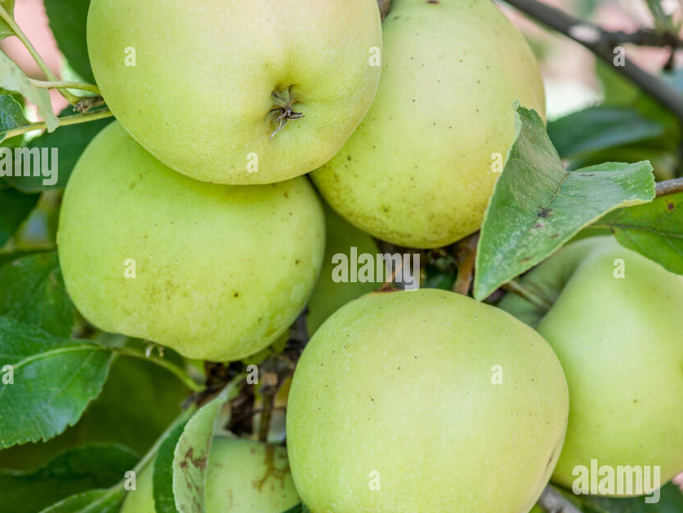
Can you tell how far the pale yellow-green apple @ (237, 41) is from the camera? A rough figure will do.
Looks like 38 cm.

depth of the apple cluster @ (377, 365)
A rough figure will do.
I'd say 39 cm.

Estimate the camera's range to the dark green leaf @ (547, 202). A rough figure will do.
The dark green leaf @ (547, 202) sits about 36 cm away.

